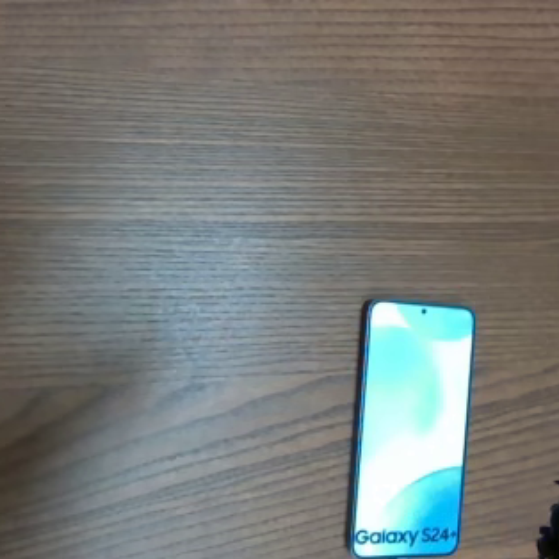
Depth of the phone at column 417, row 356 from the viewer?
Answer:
The z-distance from the camera to the phone at column 417, row 356 is 35.5 cm.
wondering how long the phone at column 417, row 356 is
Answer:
The longest measurement of the phone at column 417, row 356 is around 15.6 cm.
